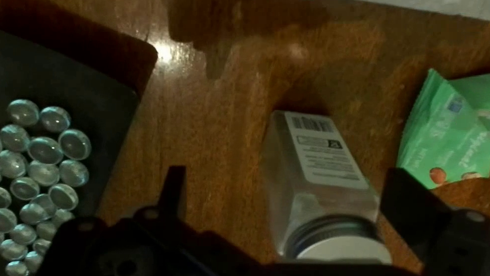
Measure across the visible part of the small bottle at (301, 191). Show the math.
Actual size ~ 5.0 cm
Edges: (266, 197), (368, 181)
Size in the image = sqrt((368 - 266)**2 + (197 - 181)**2) = 103 px
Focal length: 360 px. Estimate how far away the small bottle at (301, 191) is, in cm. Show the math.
Distance from the camera = focal length * actual size / size in the image = 360 * 5.0 / 103 = 17.5 cm
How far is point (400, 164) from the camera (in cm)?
22.9
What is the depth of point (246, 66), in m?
0.21
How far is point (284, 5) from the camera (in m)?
0.20
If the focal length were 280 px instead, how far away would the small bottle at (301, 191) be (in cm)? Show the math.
Distance from the camera = focal length * actual size / size in the image = 280 * 5.0 / 103 = 13.6 cm
